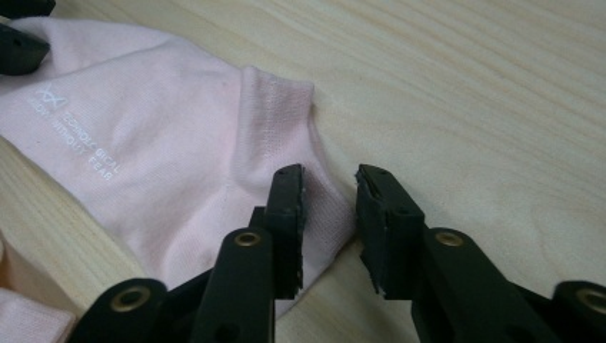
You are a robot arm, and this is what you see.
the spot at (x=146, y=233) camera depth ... 9.7 cm
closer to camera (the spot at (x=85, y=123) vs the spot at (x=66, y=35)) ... the spot at (x=85, y=123)
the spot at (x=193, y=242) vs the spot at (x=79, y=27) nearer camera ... the spot at (x=193, y=242)
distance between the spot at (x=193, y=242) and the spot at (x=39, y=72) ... 10.8 cm
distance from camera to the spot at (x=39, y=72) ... 13.2 cm
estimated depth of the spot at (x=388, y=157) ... 11.9 cm
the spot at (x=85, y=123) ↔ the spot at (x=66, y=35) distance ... 5.9 cm
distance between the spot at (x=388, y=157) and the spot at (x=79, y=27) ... 14.1 cm
